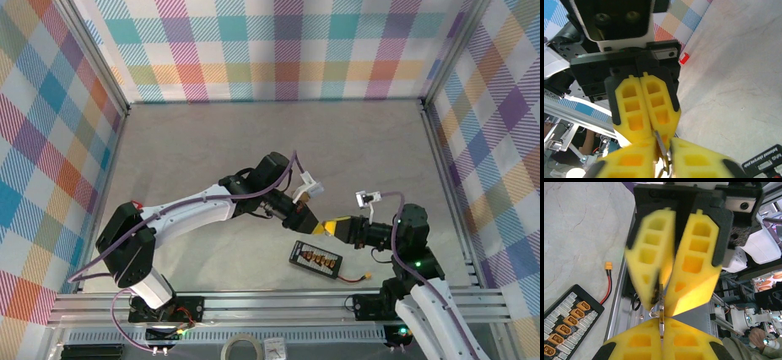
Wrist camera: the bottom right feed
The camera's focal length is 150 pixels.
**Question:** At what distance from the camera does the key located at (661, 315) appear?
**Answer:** 7.2 centimetres.

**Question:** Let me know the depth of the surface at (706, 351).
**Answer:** 5.6 centimetres.

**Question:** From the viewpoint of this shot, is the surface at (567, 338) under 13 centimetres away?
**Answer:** No.

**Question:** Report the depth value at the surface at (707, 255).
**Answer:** 7.9 centimetres.

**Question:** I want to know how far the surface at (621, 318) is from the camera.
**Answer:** 30.6 centimetres.

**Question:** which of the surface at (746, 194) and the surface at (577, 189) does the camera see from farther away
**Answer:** The surface at (577, 189).

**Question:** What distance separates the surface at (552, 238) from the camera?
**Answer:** 24.4 centimetres.

